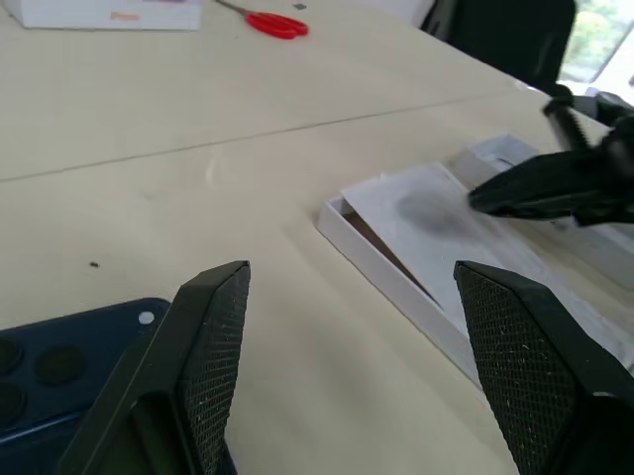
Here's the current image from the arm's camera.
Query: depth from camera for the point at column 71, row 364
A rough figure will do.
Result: 14 cm
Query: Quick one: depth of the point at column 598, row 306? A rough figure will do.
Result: 26 cm
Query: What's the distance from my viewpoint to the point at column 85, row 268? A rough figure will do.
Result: 18 cm
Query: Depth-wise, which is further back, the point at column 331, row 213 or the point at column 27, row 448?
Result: the point at column 331, row 213
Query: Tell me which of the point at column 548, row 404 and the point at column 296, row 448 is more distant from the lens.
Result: the point at column 296, row 448
